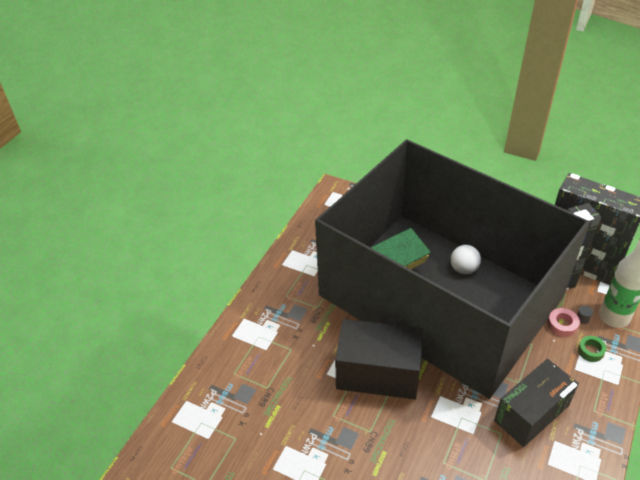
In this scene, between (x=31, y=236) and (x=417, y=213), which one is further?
(x=31, y=236)

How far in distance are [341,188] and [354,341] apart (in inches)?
20.61

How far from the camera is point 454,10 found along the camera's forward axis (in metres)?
4.015

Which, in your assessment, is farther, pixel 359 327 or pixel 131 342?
pixel 131 342

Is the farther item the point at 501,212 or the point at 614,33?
the point at 614,33

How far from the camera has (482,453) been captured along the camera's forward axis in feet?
3.907

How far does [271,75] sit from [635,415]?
276.6cm

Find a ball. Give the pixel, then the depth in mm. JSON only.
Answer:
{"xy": [465, 259], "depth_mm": 1424}

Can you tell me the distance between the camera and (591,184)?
1356 millimetres

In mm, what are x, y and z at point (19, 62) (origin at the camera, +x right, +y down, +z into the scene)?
(-1628, -962, 3768)

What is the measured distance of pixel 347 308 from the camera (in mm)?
1399

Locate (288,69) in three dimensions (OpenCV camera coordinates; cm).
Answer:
(-16.5, -89.2, 364.0)

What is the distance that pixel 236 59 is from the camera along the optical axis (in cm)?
372.3

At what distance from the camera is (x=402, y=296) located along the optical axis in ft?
4.093

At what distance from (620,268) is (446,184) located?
1.217 feet

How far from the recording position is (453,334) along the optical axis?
1215mm

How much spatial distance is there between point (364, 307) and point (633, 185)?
2.049 meters

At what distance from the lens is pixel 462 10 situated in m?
4.012
